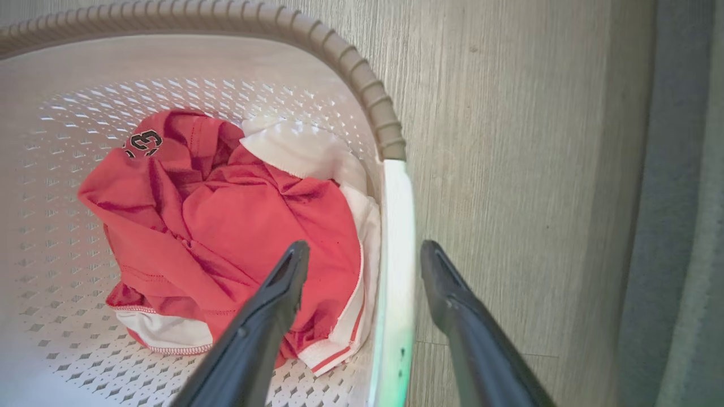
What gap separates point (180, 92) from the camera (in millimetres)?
189

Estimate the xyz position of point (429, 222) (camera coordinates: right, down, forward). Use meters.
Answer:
(0.063, 0.019, 0.259)

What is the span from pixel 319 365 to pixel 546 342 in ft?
0.656

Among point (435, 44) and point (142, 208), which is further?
point (435, 44)

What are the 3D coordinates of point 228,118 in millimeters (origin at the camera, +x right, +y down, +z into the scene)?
(-103, -65, 216)

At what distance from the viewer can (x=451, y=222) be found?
0.255 m

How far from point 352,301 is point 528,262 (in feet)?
0.535

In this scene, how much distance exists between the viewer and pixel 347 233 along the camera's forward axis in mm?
202

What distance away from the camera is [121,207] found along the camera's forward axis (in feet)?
0.636

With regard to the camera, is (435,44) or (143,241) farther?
(435,44)

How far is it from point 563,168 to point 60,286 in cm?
42.0

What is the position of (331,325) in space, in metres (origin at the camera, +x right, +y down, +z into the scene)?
(-0.021, 0.089, 0.201)

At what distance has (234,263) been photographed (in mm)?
203

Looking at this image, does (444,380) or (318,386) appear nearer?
(318,386)

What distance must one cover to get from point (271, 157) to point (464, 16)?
0.216 m

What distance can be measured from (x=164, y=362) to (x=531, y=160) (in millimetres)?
340

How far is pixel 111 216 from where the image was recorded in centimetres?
18.5

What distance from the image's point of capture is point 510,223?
245 mm

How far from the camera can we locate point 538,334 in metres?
0.245

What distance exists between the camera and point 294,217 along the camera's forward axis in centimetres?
20.6

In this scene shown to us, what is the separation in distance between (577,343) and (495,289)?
0.084 meters
